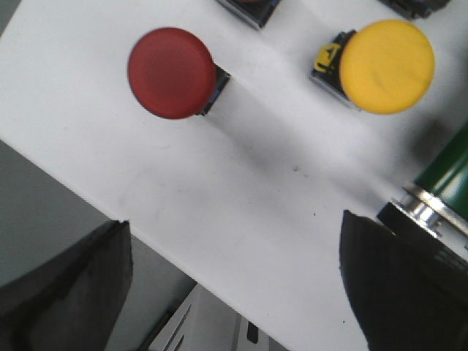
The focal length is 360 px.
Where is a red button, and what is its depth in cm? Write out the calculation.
Position in the image: (171, 65)
Edges: (172, 28), (172, 118)
Span in pixels = 118 - 28 = 90 px
Physical span: about 3.8 cm
Depth = focal length * physical span / span in pixels = 360 * 3.8 / 90 = 15.2 cm
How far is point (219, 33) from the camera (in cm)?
22.3
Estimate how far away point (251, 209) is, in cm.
24.5
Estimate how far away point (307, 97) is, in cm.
22.8
